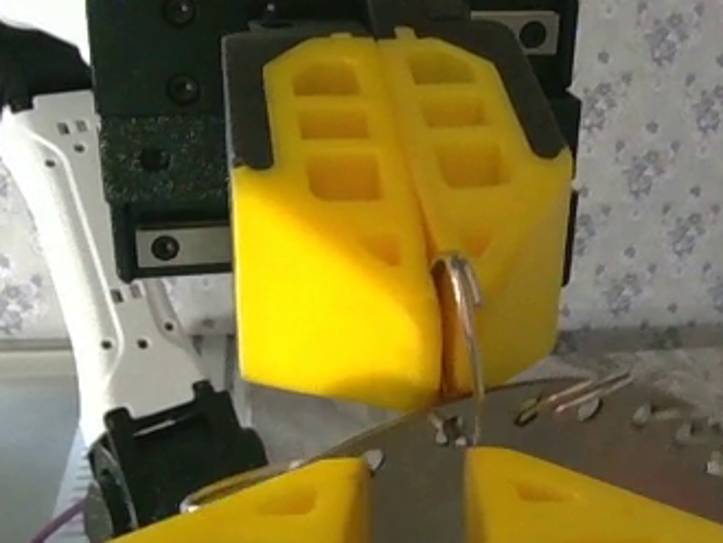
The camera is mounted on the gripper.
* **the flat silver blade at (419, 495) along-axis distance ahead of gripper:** 0.01m.
